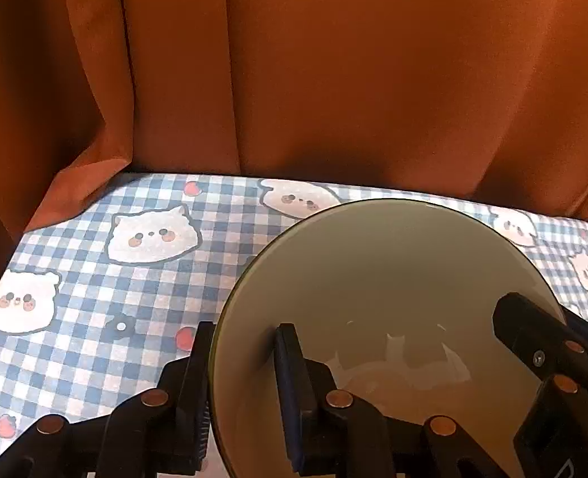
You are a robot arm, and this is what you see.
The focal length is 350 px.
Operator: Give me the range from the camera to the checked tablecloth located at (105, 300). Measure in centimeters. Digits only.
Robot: 29
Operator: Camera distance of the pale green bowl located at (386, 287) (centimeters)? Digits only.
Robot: 13
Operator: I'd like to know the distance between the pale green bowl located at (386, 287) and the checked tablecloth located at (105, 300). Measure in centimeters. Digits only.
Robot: 27
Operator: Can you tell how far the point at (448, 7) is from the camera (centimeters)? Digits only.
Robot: 26
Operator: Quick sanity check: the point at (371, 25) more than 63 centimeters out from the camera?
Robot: No
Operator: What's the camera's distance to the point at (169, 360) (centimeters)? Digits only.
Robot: 27
